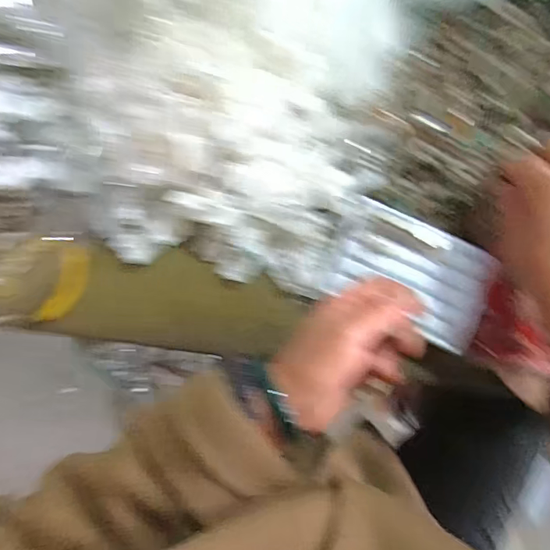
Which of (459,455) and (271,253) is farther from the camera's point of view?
(459,455)

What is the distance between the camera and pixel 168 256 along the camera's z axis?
0.41m

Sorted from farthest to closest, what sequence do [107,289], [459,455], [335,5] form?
[459,455]
[107,289]
[335,5]

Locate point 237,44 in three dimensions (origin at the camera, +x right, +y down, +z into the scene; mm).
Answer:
(-26, -172, 363)

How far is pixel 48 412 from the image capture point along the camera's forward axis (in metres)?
1.20

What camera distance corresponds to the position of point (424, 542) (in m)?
0.25

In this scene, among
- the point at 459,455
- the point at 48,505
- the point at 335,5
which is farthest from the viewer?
the point at 459,455

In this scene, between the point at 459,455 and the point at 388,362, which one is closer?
the point at 388,362

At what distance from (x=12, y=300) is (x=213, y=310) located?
0.518 ft

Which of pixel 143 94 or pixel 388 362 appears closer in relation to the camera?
pixel 388 362

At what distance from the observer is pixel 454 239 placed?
0.39m

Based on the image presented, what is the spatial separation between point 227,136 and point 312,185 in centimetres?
8.0

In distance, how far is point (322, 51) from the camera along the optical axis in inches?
14.98

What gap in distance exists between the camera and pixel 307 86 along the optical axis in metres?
0.39

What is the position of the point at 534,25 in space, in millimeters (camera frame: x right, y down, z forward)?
(238, -226, 417)

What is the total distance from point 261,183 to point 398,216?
0.12 metres

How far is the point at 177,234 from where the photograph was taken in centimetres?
40.9

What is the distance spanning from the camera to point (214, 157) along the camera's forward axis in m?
0.39

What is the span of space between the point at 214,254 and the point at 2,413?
1.06 meters

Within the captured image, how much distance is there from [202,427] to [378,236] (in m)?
0.22

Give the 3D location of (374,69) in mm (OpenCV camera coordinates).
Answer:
(84, -169, 386)

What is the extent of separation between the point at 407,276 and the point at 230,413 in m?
0.20

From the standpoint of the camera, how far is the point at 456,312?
385 millimetres
